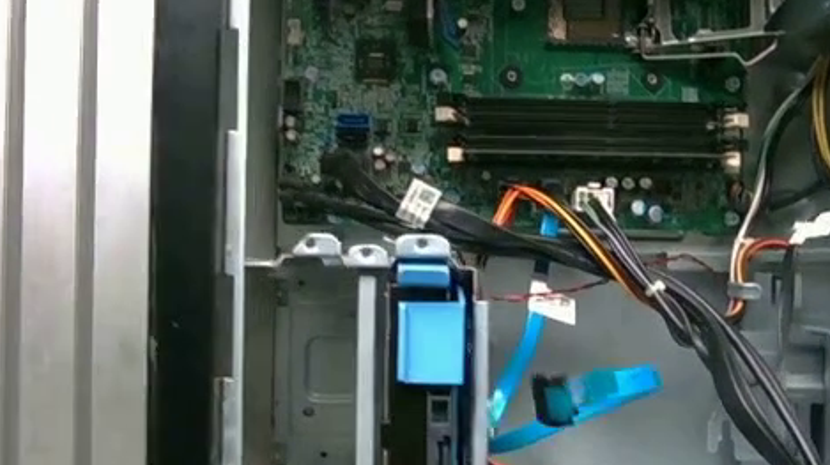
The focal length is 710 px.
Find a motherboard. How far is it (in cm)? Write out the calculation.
Location: (531, 0)
Opposite edges: (286, 18), (769, 30)
Size in pixels = sqrt((769 - 286)^2 + (30 - 18)^2) = 483 px
Physical size ≈ 24.6 cm
Distance = focal length * physical size / size in pixels = 710 * 24.6 / 483 = 36.2 cm
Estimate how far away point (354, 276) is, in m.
0.235
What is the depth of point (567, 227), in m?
0.322
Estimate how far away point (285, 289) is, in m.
0.379
